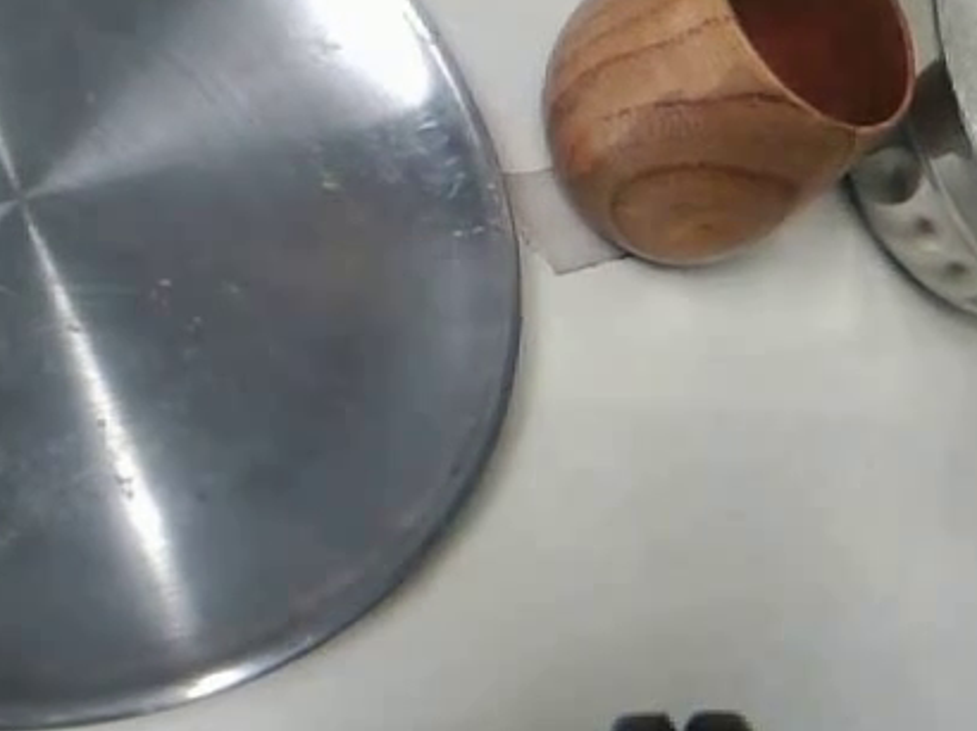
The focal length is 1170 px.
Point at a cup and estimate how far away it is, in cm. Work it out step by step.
Position in the image: (713, 98)
Endpoints: (546, 120), (897, 120)
Span in pixels = 897 - 546 = 351 px
Physical span ≈ 8.6 cm
Depth = focal length · physical span / span in pixels = 1170 · 8.6 / 351 = 28.7 cm
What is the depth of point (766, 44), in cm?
31.8
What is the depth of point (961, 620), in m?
0.37
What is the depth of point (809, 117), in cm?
26.4
